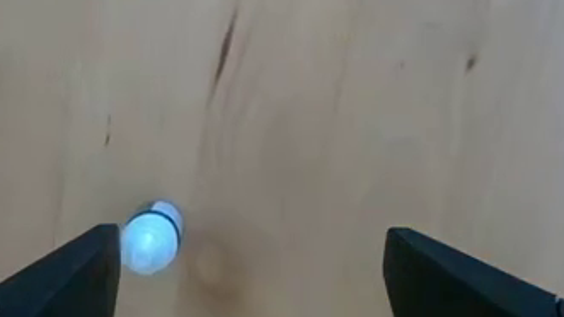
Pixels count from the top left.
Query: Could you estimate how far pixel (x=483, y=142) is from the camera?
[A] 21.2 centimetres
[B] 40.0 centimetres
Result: A
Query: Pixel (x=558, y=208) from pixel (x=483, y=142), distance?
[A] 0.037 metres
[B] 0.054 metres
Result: A
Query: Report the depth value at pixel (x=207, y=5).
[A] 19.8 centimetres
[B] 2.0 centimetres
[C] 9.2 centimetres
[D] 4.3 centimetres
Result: A
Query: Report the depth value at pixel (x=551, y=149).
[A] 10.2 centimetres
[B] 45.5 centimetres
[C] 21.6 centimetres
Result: C
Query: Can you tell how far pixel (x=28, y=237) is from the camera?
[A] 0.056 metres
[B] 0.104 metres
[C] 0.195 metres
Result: C
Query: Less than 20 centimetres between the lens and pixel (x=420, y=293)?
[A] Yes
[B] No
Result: A
